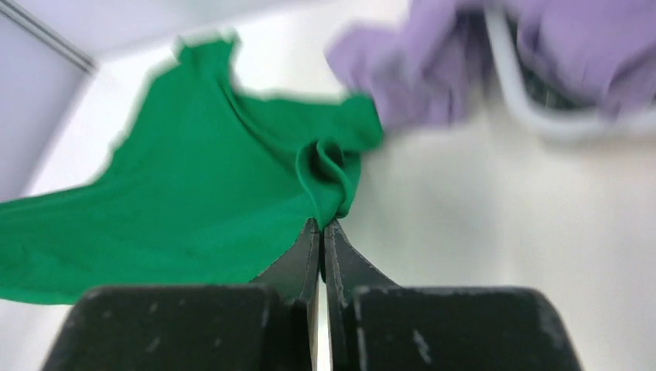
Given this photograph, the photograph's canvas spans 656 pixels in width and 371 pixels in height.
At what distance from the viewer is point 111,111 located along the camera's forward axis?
685 mm

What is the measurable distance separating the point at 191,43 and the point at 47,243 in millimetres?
429

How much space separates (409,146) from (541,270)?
0.170 meters

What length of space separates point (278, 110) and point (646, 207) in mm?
401

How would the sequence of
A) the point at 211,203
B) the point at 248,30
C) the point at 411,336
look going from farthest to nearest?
the point at 248,30, the point at 211,203, the point at 411,336

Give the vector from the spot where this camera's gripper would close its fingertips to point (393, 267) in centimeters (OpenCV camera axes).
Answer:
(6.6, 6.1, 17.2)

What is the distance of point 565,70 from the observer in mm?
203

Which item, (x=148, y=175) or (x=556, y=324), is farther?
(x=148, y=175)

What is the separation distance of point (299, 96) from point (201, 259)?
25.3 centimetres

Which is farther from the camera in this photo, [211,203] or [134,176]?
[134,176]

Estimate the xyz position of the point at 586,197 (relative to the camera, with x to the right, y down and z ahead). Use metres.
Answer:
(0.220, 0.009, 0.280)

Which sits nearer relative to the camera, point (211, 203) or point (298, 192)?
point (298, 192)

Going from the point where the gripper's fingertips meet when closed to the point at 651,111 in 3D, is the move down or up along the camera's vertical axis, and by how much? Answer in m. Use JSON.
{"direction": "up", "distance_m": 0.060}

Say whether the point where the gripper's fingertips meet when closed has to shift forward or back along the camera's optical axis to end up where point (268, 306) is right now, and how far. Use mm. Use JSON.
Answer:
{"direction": "back", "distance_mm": 113}

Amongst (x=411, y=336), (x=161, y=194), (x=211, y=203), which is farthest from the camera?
(x=161, y=194)

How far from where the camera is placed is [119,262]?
44.2 centimetres

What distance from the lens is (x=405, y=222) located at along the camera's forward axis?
335 millimetres

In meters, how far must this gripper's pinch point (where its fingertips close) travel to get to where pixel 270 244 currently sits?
0.241

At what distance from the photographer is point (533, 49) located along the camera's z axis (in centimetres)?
23.6

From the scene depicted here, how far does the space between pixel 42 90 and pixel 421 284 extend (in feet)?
3.098

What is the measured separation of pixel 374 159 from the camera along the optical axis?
379mm

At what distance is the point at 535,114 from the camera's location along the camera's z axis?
0.221 metres

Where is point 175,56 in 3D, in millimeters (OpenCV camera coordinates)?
(-297, -259, 656)

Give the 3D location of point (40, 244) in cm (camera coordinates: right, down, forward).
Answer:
(-42.2, 8.5, 48.8)

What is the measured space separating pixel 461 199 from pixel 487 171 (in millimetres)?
37

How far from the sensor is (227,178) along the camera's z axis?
455 millimetres

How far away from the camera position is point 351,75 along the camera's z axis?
423mm
